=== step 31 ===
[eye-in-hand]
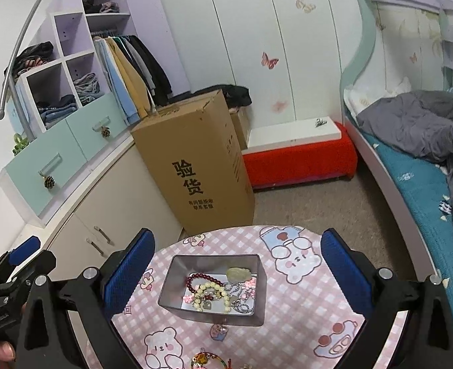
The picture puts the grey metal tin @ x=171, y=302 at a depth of 284 millimeters.
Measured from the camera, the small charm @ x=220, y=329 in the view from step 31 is 260 millimeters away.
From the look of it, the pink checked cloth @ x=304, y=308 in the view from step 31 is 247 millimeters from the camera.
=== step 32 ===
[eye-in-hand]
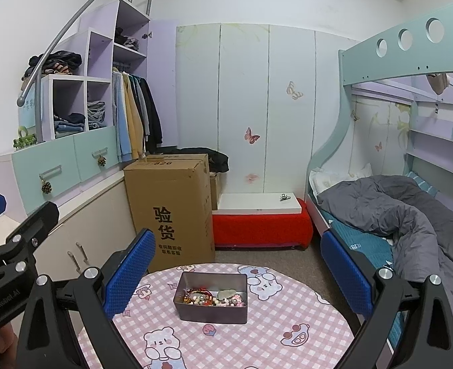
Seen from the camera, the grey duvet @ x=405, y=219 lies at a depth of 768 millimeters.
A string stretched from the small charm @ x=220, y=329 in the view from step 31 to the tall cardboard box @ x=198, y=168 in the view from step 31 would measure 821 millimeters.
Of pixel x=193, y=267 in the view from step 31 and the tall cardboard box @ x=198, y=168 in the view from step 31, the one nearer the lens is pixel x=193, y=267 in the view from step 31.
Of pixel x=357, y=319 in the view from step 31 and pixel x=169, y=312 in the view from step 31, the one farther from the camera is pixel x=169, y=312 in the view from step 31.
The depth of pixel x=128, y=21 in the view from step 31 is 1050 millimeters.
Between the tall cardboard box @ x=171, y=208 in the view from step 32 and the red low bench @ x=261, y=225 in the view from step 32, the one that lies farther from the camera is the red low bench.
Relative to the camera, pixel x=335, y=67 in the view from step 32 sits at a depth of 1344 millimeters.
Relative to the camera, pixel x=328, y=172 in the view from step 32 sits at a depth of 1643 millimeters.
